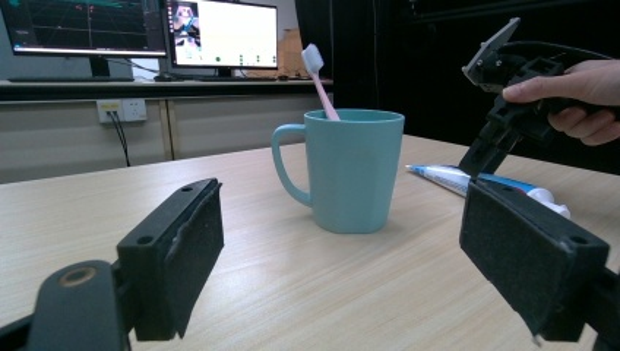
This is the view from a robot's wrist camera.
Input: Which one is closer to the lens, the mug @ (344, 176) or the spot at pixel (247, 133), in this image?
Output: Pretty sure it's the mug @ (344, 176).
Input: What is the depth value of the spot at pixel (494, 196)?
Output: 8.3 centimetres.
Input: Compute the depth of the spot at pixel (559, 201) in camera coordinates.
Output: 36.2 centimetres from the camera.
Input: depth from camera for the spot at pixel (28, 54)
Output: I'd estimate 135.3 centimetres.
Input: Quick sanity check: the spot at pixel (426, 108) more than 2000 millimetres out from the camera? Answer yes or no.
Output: No.
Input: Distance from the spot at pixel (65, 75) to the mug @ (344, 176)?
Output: Somewhere around 186.0 centimetres.
